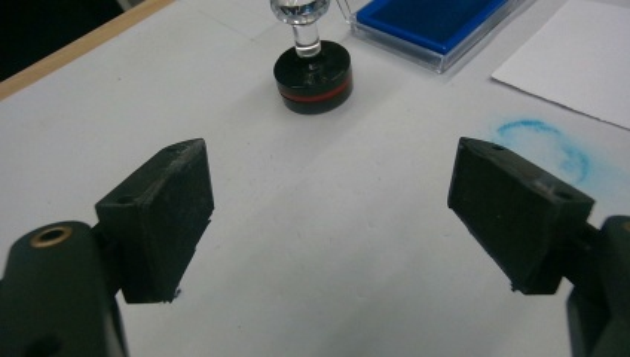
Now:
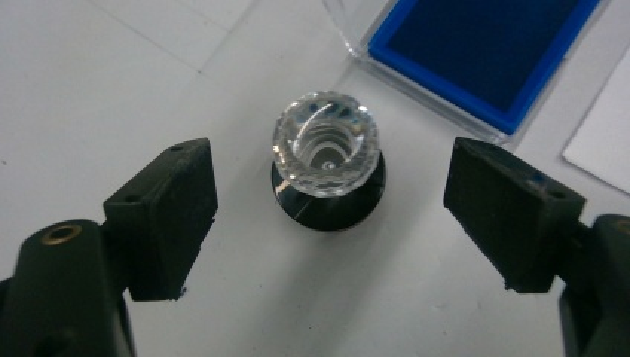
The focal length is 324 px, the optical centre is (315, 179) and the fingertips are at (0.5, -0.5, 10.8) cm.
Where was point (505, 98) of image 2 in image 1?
[444, 36]
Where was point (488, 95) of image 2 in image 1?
[432, 35]
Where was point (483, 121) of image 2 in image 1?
[427, 48]
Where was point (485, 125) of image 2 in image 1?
[429, 52]
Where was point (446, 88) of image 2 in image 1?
[404, 32]
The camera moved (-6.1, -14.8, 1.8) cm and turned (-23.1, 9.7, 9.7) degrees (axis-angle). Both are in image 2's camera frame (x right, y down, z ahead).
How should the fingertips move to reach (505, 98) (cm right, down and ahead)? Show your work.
In image 1: (444, 36)
Lens distortion: small
With the camera's turn undone = (444, 36) rotated by (23.1, -9.7, -9.7) degrees = (370, -175)
Parallax in y = -175 - 98 = -273 px
Pixels from centre = -175 - 179 = -354 px
Depth = (focal length · move down - pixels from centre · move ahead) / parallax = (324 · (-14.8) - (-354) · 1.8) / (-273) = (-4795.2 - (-637.2)) / (-273) = -4158 / (-273) = 15.2 cm
Right of the camera = (x - centre x) · depth / focal length = (505 - 315) · 15.2 / 324 = 8.9 cm
Down from the camera = (y - centre y) · depth / focal length = (98 - 179) · 15.2 / 324 = -3.8 cm
Offset = (right, down, depth) - fingertips = (8.9, -3.8, 15.2) - (0.5, -0.5, 10.8) = (8.4, -3.3, 4.4) cm
Is that point where the fingertips would close? no
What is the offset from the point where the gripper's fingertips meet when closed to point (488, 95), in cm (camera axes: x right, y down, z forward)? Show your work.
In image 1: (432, 35)
Lens distortion: small
With the camera's turn undone = (432, 35) rotated by (23.1, -9.7, -9.7) degrees = (355, -176)
Parallax in y = -176 - 95 = -271 px
Pixels from centre = -176 - 179 = -355 px
Depth = (focal length · move down - pixels from centre · move ahead) / parallax = (324 · (-14.8) - (-355) · 1.8) / (-271) = (-4795.2 - (-639)) / (-271) = -4156.2 / (-271) = 15.3 cm
Right of the camera = (x - centre x) · depth / focal length = (488 - 315) · 15.3 / 324 = 8.2 cm
Down from the camera = (y - centre y) · depth / focal length = (95 - 179) · 15.3 / 324 = -4.0 cm
Offset = (right, down, depth) - fingertips = (8.2, -4.0, 15.3) - (0.5, -0.5, 10.8) = (7.7, -3.5, 4.5) cm
Is that point where the fingertips would close? no
